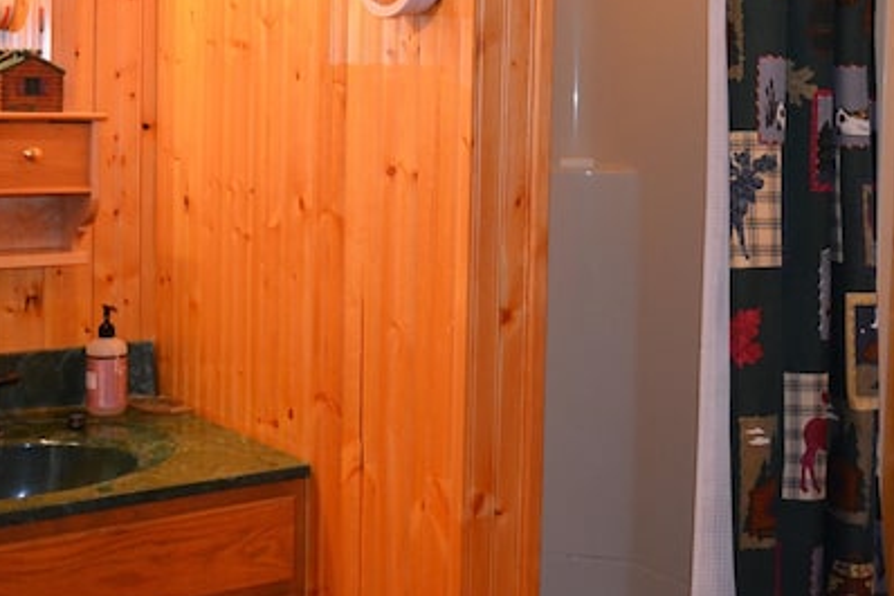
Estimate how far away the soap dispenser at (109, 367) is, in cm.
279.5
